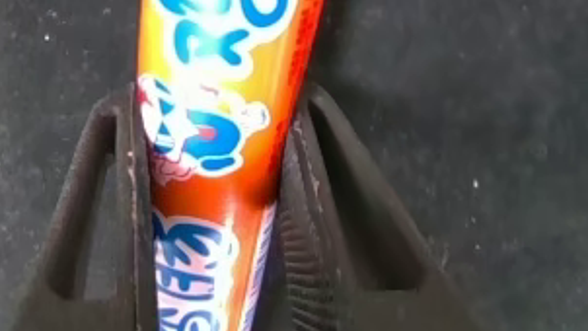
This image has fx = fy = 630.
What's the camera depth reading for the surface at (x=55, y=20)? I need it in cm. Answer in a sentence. The estimated depth of the surface at (x=55, y=20) from the camera is 10.9 cm.
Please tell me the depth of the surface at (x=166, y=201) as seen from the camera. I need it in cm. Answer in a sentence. The distance from the camera to the surface at (x=166, y=201) is 10.1 cm.
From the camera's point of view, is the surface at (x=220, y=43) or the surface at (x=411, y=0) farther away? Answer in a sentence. Seen from the camera, of the surface at (x=411, y=0) and the surface at (x=220, y=43) the further one is the surface at (x=411, y=0).
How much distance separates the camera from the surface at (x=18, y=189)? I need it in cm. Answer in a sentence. The surface at (x=18, y=189) lies at roughly 12.6 cm from the camera.
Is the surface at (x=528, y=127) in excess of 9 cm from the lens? yep
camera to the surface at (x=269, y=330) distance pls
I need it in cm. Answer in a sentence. The surface at (x=269, y=330) is at a depth of 15.1 cm.
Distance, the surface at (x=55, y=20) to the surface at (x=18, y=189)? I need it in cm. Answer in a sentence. The distance of the surface at (x=55, y=20) from the surface at (x=18, y=189) is about 3.9 cm.
